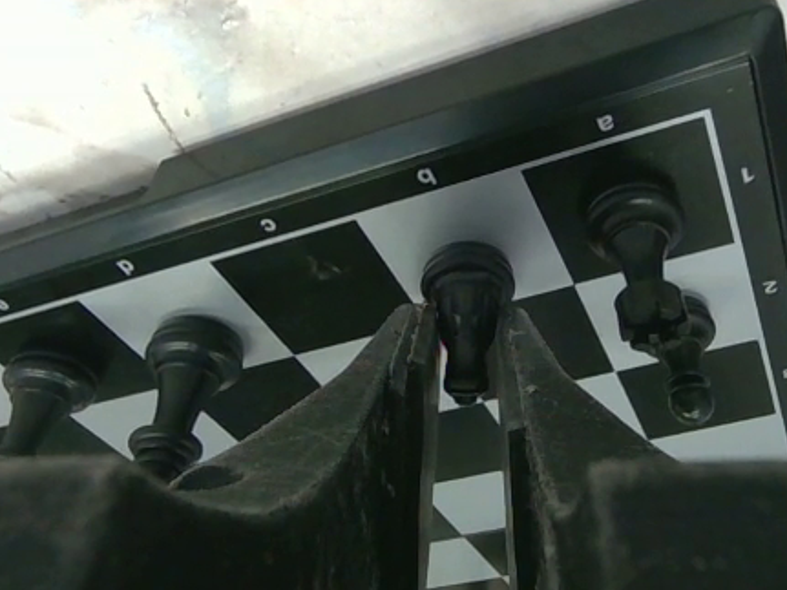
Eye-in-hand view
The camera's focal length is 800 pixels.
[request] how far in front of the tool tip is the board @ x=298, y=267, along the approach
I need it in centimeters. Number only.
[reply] 0.9
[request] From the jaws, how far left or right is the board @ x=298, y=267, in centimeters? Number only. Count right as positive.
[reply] -3.2
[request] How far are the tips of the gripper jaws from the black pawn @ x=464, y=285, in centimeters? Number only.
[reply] 0.7
